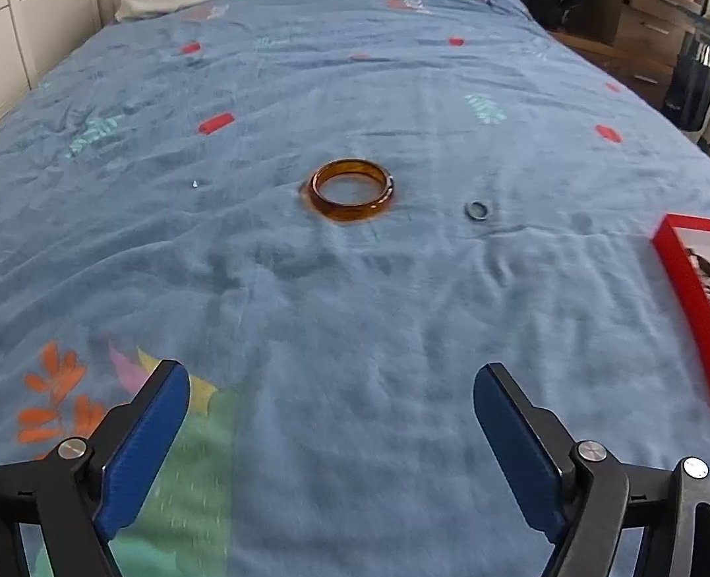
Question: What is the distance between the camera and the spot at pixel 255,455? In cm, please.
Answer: Maybe 21.6 cm.

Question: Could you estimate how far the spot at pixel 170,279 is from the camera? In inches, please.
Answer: Roughly 11.2 in.

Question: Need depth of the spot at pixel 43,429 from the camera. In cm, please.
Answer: 20.5 cm, roughly.

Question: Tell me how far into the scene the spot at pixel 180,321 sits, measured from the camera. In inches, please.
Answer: Somewhere near 10.4 in.

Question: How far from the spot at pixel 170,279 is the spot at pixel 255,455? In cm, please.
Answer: That's roughly 14.8 cm.

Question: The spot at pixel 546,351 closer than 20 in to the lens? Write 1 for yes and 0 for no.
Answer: 1

